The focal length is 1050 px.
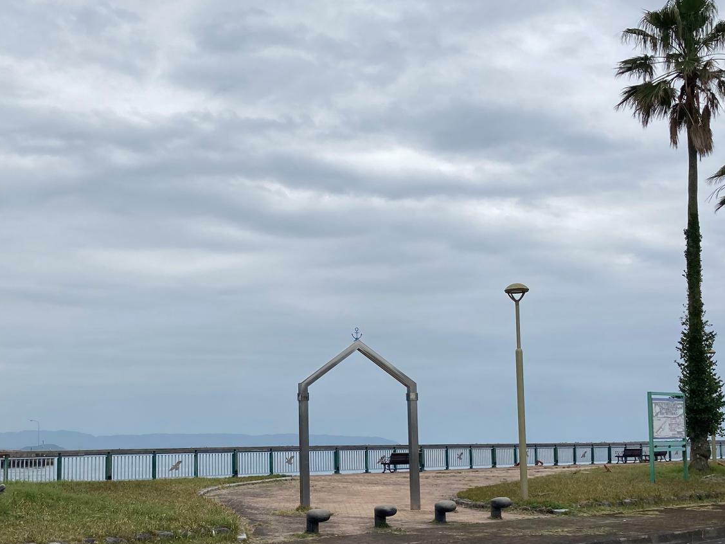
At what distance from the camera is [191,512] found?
1734 centimetres

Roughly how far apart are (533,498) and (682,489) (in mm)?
4763

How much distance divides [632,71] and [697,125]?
2866mm

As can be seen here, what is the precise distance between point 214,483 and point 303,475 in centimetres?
818

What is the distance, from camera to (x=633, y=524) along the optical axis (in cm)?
1923

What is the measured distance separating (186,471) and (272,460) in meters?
4.38

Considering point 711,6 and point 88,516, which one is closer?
point 88,516

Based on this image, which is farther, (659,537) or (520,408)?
(520,408)

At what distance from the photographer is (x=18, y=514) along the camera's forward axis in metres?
15.3

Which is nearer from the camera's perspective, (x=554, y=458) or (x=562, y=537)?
(x=562, y=537)

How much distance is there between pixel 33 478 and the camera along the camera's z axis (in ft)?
88.3

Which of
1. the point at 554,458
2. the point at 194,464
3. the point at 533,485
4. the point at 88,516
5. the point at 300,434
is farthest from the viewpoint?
the point at 554,458

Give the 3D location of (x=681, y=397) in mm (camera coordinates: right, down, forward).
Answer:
(9056, 3613, 30447)

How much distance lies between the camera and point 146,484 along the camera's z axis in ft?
87.6

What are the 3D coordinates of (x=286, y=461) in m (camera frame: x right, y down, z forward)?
(-2.66, 6.68, 36.59)

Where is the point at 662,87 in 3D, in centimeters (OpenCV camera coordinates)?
(908, -555, 3319)

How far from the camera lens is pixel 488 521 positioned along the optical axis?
19.6 meters

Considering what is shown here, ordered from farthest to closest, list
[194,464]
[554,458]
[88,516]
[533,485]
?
1. [554,458]
2. [194,464]
3. [533,485]
4. [88,516]

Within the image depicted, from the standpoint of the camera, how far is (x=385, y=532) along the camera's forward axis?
17177 mm

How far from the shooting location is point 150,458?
30255mm

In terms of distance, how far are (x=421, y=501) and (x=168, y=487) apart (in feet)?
21.2

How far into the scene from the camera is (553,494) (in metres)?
24.0

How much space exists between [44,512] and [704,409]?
21.8 meters
